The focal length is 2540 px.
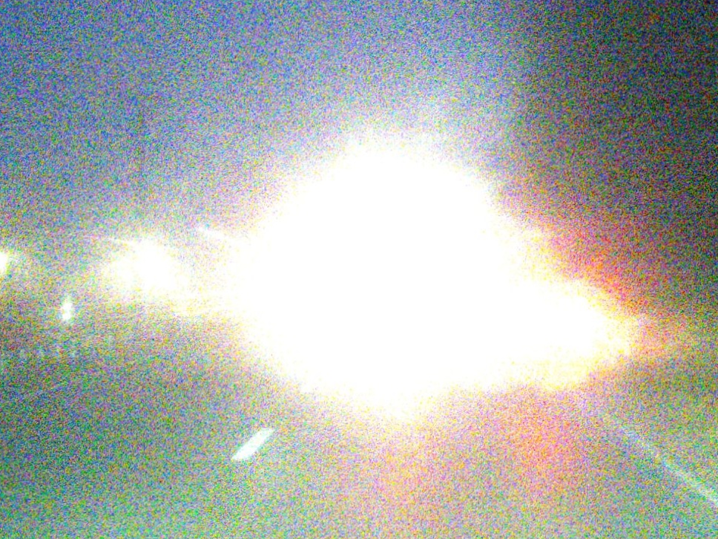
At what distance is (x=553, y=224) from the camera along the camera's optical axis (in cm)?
2960

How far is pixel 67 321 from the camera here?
1746 inches

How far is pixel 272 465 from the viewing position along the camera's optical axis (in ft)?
67.4

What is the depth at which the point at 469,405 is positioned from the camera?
29.5 m

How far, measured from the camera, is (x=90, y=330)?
4395cm

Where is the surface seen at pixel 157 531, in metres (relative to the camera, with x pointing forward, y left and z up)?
(14.57, 1.15, -1.49)

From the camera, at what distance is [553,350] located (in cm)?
2943

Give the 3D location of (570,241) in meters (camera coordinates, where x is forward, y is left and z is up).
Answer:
(29.49, -2.46, 0.32)

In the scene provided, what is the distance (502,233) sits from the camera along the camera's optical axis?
29.6 m

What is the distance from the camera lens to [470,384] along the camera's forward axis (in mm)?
29457

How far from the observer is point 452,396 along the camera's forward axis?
29475mm
